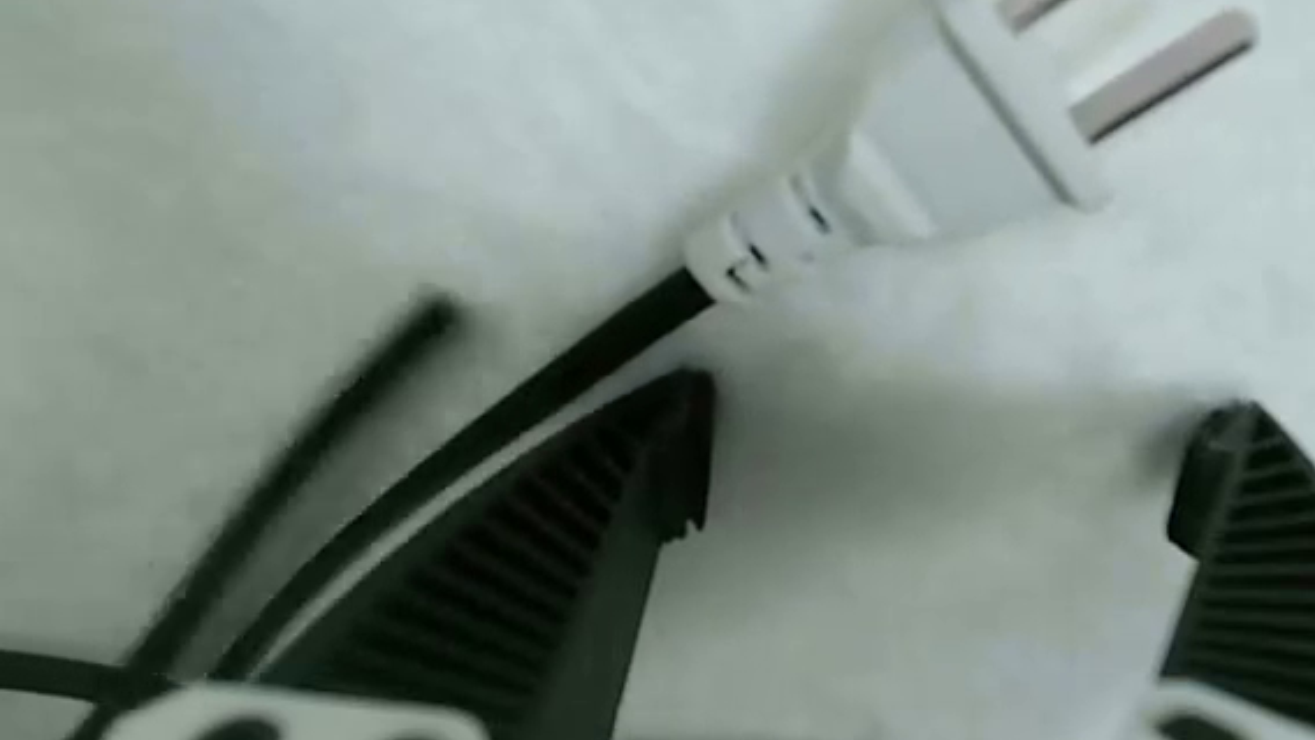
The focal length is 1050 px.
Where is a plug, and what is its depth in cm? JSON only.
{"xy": [961, 142], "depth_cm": 9.0}
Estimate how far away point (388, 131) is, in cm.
10.3
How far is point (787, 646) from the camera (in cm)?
13.7
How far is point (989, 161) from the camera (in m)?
0.091
